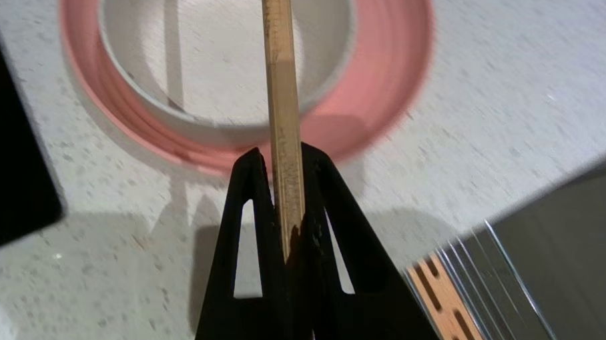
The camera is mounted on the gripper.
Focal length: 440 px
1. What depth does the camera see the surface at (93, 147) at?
21.6 centimeters
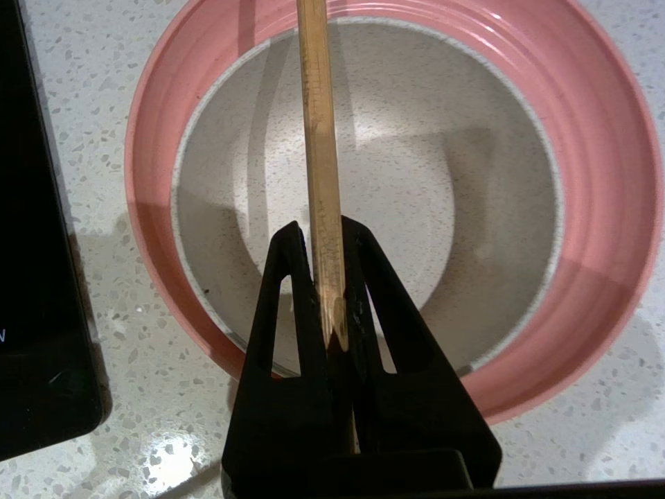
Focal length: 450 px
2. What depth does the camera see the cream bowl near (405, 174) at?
18.8 centimeters
